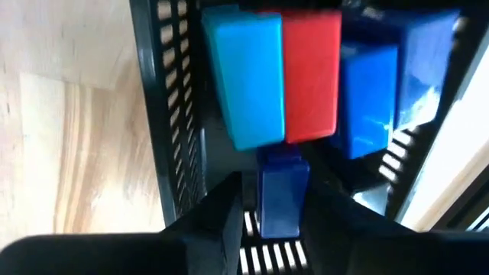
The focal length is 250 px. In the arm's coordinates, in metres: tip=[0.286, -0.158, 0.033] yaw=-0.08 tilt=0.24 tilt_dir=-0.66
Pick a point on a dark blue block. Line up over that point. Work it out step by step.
Dark blue block: pixel (283, 190)
Going straight down, the gripper lands at: (273, 179)
Error right in the picture: about -0.003 m
Error up in the picture: about 0.011 m (measured in the arm's xy plane; from this camera angle, the point appears below the landing spot)
Picture right, in the arm's axes = (cos(yaw), sin(yaw)) = (cos(-0.08), sin(-0.08)) = (0.997, -0.080)
Picture up, in the arm's axes = (-sin(yaw), cos(yaw)) = (0.080, 0.997)
Move = error right * picture right + error up * picture up = -0.003 * (0.997, -0.080) + 0.011 * (0.080, 0.997) = (-0.002, 0.011) m
Target = tip + move = (0.286, -0.158) + (-0.002, 0.011) = (0.284, -0.147) m
Distance to move = sqrt((-0.002)^2 + 0.011^2) = 0.011 m
Lined up before the move (within 0.02 m)? 0.011 < 0.02, so yes
